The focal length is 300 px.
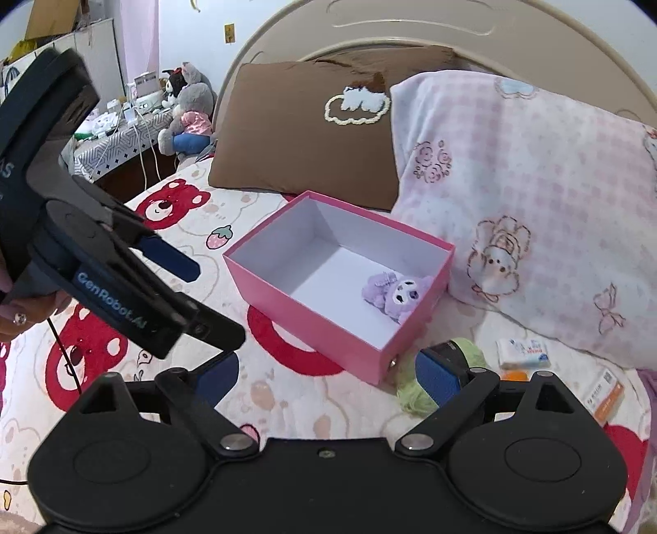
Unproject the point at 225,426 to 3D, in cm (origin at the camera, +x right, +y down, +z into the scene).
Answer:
(-2.3, 3.3, 6.2)

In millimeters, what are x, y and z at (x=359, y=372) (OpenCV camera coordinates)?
(43, 116, 388)

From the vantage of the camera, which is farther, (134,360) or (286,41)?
(286,41)

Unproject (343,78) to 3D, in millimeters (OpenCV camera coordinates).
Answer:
(36, -442, 550)

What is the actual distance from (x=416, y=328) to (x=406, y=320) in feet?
0.250

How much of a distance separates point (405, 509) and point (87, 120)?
6.629 ft

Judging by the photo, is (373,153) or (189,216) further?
(189,216)

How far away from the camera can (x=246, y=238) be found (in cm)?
47.6

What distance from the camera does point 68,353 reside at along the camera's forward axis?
443 millimetres

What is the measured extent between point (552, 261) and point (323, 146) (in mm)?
494

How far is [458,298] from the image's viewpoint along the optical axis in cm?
46.9

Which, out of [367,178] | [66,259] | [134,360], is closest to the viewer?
[66,259]

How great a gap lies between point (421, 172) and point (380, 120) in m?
0.144

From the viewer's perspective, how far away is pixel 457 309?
46.2 centimetres

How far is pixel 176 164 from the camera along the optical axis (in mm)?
1200

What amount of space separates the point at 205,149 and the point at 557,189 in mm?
1241

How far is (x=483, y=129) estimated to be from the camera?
379 millimetres

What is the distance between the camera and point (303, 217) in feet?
1.841

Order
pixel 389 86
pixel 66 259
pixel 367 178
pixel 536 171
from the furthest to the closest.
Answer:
pixel 367 178, pixel 389 86, pixel 536 171, pixel 66 259

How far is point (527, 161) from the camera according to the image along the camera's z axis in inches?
14.08

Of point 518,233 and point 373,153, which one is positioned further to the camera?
point 373,153

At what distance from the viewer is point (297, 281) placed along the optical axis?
0.540 m

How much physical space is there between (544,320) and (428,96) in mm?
406
